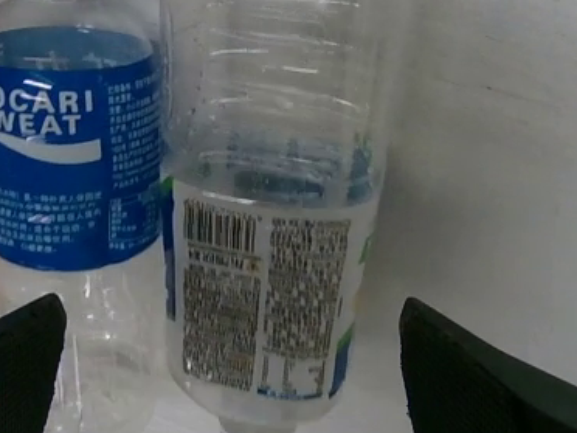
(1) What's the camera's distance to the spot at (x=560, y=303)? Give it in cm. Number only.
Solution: 22.7
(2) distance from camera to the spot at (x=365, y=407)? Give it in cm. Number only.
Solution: 27.3
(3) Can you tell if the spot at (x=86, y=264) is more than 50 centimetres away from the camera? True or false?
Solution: False.
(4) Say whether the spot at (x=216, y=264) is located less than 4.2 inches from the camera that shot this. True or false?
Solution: False.
